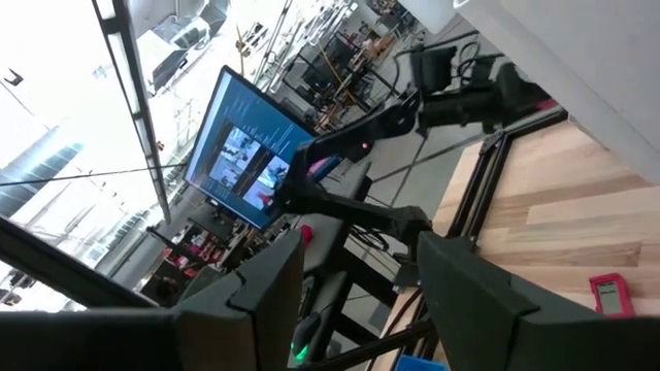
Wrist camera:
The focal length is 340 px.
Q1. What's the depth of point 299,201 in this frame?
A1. About 0.65 m

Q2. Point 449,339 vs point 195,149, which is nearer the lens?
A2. Point 449,339

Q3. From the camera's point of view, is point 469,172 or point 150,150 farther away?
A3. Point 150,150

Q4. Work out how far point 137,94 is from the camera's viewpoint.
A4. About 2.58 m

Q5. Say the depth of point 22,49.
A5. About 2.45 m

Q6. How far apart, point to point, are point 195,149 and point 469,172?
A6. About 0.93 m

